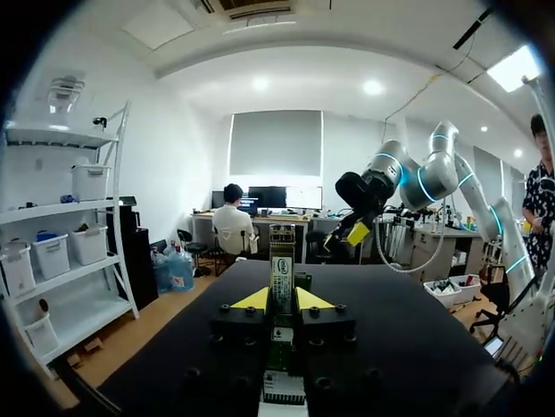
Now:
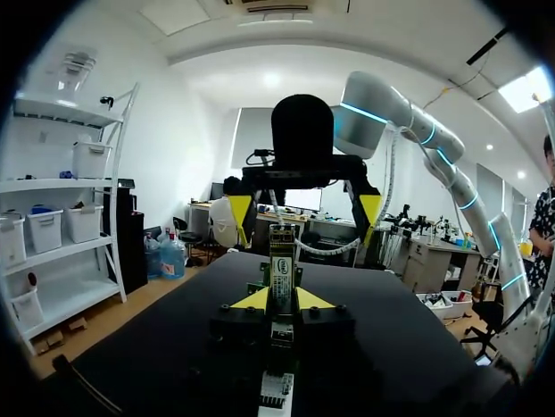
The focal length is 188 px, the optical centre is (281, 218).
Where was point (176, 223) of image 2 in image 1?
[180, 235]
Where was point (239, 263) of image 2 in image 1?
[249, 271]
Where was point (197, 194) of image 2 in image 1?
[198, 204]
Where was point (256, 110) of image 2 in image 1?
[249, 114]
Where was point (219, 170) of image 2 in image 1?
[218, 178]
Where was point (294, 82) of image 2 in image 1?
[284, 84]
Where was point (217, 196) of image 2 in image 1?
[218, 205]
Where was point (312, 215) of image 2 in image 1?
[315, 214]
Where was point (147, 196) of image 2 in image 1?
[149, 211]
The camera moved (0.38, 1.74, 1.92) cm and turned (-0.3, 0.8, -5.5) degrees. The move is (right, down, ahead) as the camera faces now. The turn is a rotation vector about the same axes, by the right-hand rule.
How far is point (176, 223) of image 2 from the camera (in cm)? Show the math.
In image 1: (180, 235)
Lens distortion: too large to triangulate
Depth ≈ 201.0 cm
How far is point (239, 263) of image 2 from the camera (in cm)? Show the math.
In image 1: (249, 271)
Lens distortion: small
Without the rotation = (249, 271) rotated by (0.3, -0.8, 5.5) degrees = (241, 267)
Disparity in y = 267 - 263 = 4 px, too small to triangulate
Depth ≈ 63.2 cm
